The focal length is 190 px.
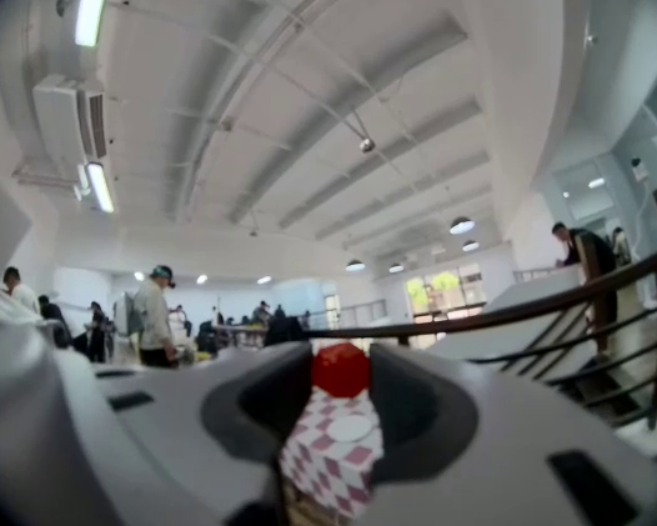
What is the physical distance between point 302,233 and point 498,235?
630.1cm

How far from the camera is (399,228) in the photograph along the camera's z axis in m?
5.751

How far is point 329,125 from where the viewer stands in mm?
2299

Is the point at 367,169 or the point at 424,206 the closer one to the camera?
the point at 367,169

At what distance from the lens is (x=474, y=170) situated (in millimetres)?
3395

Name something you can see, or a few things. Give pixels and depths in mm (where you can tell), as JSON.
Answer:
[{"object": "strawberry", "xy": [340, 370]}, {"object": "plate", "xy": [346, 427], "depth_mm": 547}]

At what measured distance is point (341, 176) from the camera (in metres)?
3.825

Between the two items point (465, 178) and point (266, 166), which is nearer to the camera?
point (266, 166)

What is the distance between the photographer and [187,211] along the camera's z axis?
11.353 ft

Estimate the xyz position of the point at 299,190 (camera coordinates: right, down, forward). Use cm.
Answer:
(-68.3, -165.6, 410.2)

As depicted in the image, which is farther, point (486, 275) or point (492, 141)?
point (486, 275)

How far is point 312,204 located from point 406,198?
240.4cm

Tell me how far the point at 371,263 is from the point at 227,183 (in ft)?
16.090

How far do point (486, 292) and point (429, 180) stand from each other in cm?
387.4

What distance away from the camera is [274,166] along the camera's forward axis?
317.3 cm

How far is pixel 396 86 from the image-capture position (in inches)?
66.05

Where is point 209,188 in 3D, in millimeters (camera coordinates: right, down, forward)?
(-2453, -1501, 3334)

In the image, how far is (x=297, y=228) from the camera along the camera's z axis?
5.789m
